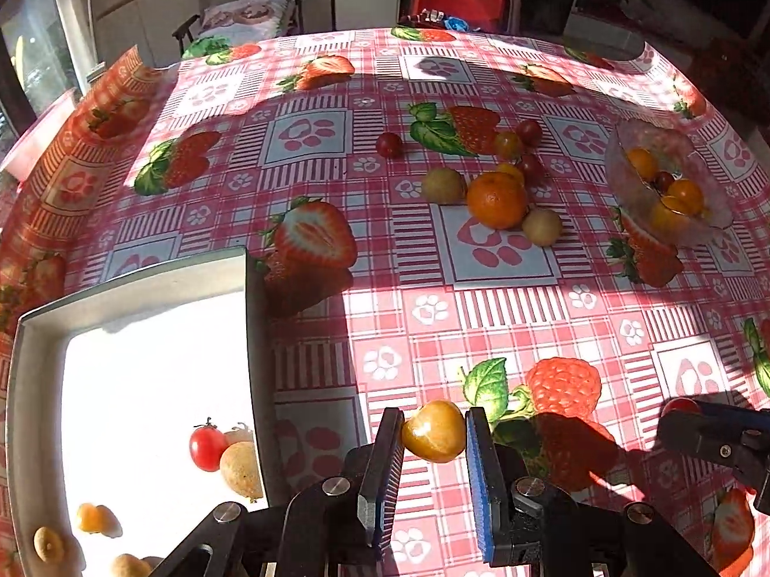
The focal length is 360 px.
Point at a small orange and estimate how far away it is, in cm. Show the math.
Pixel: (497, 200)
Edges: (466, 200), (527, 200)
Apparent size = 527 − 466 = 61 px
Physical size ≈ 3.8 cm
Distance from the camera = focal length × physical size ÷ apparent size = 360 × 3.8 ÷ 61 = 22.4 cm
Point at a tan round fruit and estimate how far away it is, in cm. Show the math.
Pixel: (436, 433)
Edges: (414, 454), (460, 412)
Apparent size = √((460 − 414)² + (454 − 412)²) = 62 px
Physical size ≈ 2.1 cm
Distance from the camera = focal length × physical size ÷ apparent size = 360 × 2.1 ÷ 62 = 12.2 cm
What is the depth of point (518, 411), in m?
0.18
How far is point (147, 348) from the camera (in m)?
0.16
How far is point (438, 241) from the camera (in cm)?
22.1
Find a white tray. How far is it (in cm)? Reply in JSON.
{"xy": [170, 320], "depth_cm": 17.3}
